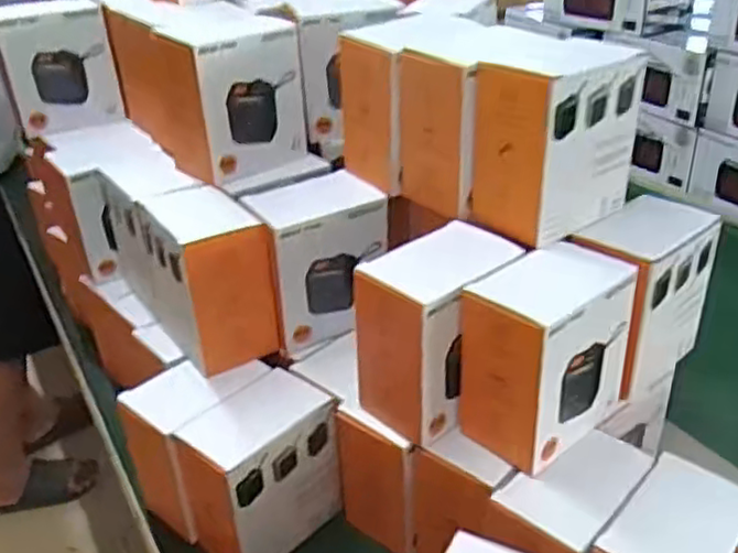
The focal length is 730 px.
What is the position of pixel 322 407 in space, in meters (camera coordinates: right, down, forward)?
(-0.033, 0.093, 0.517)

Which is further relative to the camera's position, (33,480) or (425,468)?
(33,480)

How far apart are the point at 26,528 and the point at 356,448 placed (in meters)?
1.23

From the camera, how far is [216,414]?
519mm

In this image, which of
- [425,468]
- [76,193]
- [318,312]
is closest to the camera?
[425,468]

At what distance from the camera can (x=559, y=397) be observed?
0.43 m

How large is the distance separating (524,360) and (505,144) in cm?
14.4

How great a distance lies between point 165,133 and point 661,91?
2.270ft

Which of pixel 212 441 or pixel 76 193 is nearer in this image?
pixel 212 441

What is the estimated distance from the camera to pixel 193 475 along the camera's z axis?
514 millimetres

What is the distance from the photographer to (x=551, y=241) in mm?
482

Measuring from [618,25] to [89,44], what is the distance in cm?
71.0

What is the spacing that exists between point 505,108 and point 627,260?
4.91 inches

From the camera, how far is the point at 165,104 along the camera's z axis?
2.009 ft

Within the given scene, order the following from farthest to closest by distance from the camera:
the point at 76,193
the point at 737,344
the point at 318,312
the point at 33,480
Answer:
the point at 33,480 → the point at 737,344 → the point at 76,193 → the point at 318,312

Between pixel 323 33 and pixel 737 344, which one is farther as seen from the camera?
pixel 737 344

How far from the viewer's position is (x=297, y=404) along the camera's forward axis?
52.0cm

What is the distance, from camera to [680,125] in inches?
39.31

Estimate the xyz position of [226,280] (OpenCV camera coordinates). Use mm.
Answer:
(-103, 3, 531)

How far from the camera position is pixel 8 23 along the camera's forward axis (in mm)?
663

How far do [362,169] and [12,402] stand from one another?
3.921 feet

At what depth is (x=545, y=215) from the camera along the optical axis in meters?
0.47

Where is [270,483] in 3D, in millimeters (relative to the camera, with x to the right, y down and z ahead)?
(-68, 142, 502)
